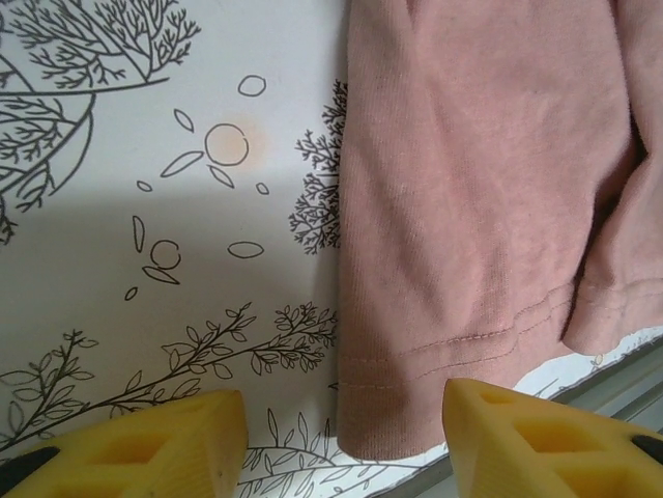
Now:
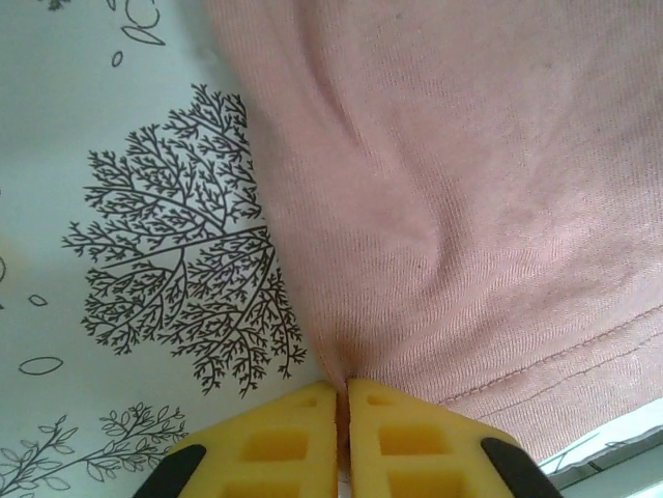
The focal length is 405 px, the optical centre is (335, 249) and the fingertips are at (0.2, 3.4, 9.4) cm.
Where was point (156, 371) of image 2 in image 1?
[328, 276]
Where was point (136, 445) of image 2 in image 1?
[295, 342]
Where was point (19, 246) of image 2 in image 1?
[264, 137]
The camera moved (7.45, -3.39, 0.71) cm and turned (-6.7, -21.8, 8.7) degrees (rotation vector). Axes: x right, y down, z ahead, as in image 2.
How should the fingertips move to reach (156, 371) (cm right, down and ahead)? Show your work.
Same point in image 1: (328, 276)
Lens distortion: small
Corrected for the turn = (328, 276) rotated by (6.7, 21.8, -8.7) degrees = (489, 217)
Shift in x = 489 - 156 = 333 px
Pixels from centre = 489 - 335 = 154 px
Depth = (focal length * move right - pixels from centre * move ahead) / shift = (405 * 7.45 - 154 * 0.71) / 333 = (3017.25 - 109.34) / 333 = 2907.91 / 333 = 8.7 cm
Right of the camera = (x - centre x) * depth / focal length = (156 - 335) * 8.7 / 405 = -3.8 cm
Down from the camera = (y - centre y) * depth / focal length = (371 - 249) * 8.7 / 405 = 2.6 cm
From the fingertips = (right, down, depth) - fingertips = (-3.8, 2.6, 8.7) - (0.2, 3.4, 9.4) = (-4.0, -0.8, -0.7) cm
Between the fingers? maybe
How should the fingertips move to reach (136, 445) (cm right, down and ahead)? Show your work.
Same point in image 1: (295, 342)
Lens distortion: small
Corrected for the turn = (295, 342) rotated by (6.7, 21.8, -8.7) degrees = (463, 289)
Shift in x = 463 - 136 = 327 px
Pixels from centre = 463 - 335 = 128 px
Depth = (focal length * move right - pixels from centre * move ahead) / shift = (405 * 7.45 - 128 * 0.71) / 327 = (3017.25 - 90.88) / 327 = 2926.37 / 327 = 8.9 cm
Right of the camera = (x - centre x) * depth / focal length = (136 - 335) * 8.9 / 405 = -4.4 cm
Down from the camera = (y - centre y) * depth / focal length = (445 - 249) * 8.9 / 405 = 4.3 cm
From the fingertips = (right, down, depth) - fingertips = (-4.4, 4.3, 8.9) - (0.2, 3.4, 9.4) = (-4.6, 0.9, -0.5) cm
Between the fingers? maybe
